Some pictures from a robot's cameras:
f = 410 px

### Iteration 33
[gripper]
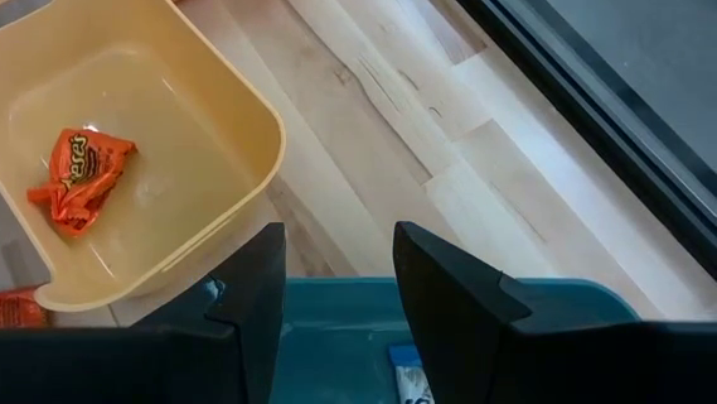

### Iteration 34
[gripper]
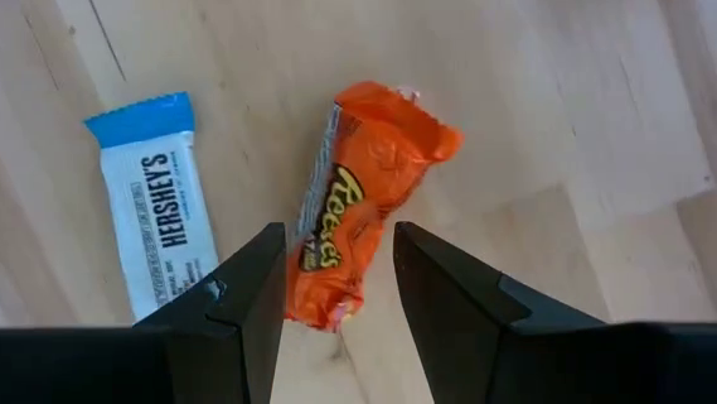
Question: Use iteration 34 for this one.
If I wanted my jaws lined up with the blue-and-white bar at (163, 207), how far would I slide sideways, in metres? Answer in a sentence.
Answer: The left-right offset of the blue-and-white bar at (163, 207) with respect to the end effector is 0.059 m to the left.

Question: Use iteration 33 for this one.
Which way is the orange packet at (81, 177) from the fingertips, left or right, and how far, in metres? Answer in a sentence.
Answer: To line the gripper up with the orange packet at (81, 177), it needs to move 0.157 m to the left.

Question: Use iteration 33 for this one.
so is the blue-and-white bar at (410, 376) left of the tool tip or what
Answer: No.

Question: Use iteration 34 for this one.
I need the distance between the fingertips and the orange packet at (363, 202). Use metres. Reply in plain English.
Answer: Straight-line range from the fingertips to the orange packet at (363, 202): 0.014 m.

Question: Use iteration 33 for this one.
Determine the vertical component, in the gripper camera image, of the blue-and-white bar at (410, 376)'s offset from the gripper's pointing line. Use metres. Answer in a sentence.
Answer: The tool-frame vertical offset from the gripper line to the blue-and-white bar at (410, 376) comes out to 0.140 m down.

